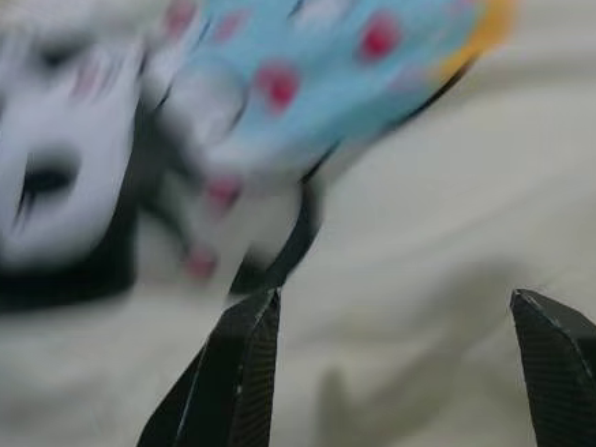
> how about the point at 30,248, is it farther than 10 centimeters from the camera
Reply YES or NO.
YES.
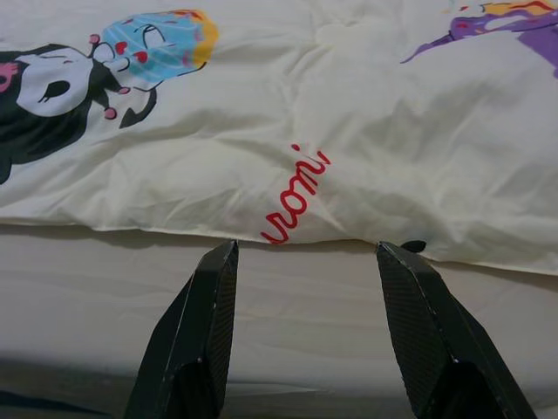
> how about the point at 161,72, is it farther than 16 centimeters from the camera
Reply YES or NO.
YES.
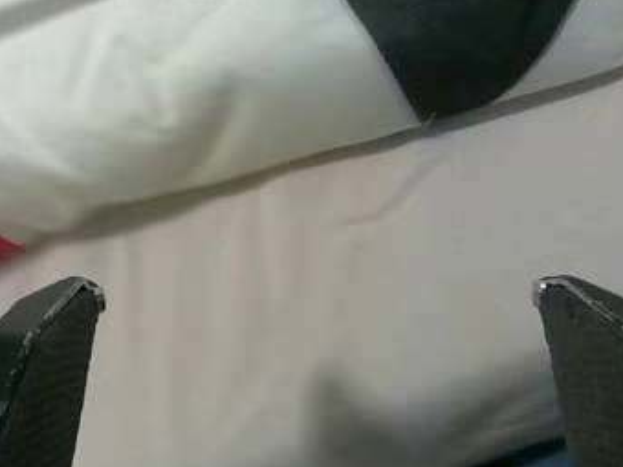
> how about the point at 35,398, is it farther than 3.5 centimeters from the camera
Reply YES or NO.
YES.
